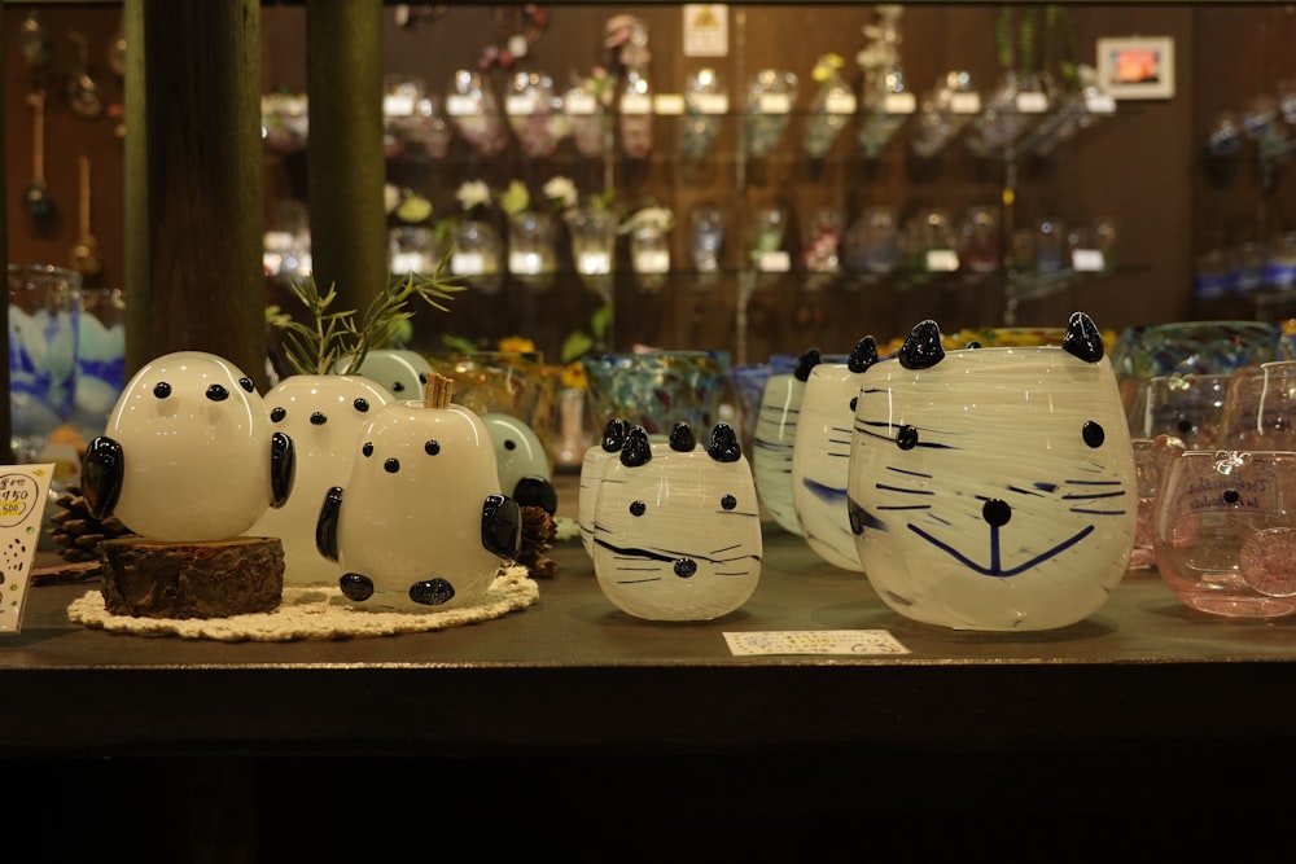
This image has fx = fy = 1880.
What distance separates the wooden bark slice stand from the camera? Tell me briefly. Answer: 64.0 centimeters.
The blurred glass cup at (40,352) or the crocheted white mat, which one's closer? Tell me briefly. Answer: Looks like the crocheted white mat.
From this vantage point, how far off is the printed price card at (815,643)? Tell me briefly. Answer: Depth: 59.5 centimeters.
